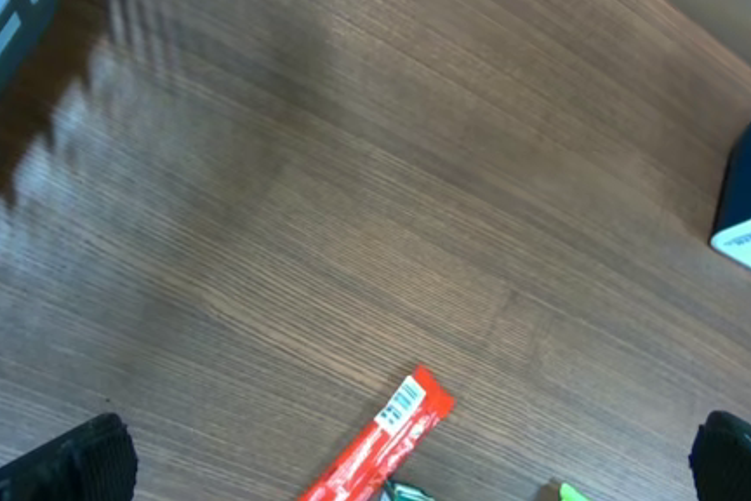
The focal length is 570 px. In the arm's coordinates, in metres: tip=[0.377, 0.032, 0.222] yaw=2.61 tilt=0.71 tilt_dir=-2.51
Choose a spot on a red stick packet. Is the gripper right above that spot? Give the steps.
Red stick packet: pixel (365, 460)
Where the gripper would land: (276, 378)
Gap right in the image ≈ 0.051 m
Gap up in the image ≈ -0.045 m
Image right, in the arm's axes = (cos(yaw), sin(yaw)) = (cos(2.61), sin(2.61)) = (-0.862, 0.507)
Image up, in the arm's axes = (-sin(yaw), cos(yaw)) = (-0.507, -0.862)
Move = gap right × image right + gap up × image up = 0.051 × (-0.862, 0.507) + (-0.045) × (-0.507, -0.862) = (-0.021, 0.065) m
New position = tip + move = (0.377, 0.032) + (-0.021, 0.065) = (0.356, 0.097) m
Distance to move = √((-0.021)² + 0.065²) = 0.068 m
Lined up (within 0.02 m)? 0.068 ≥ 0.02, so no
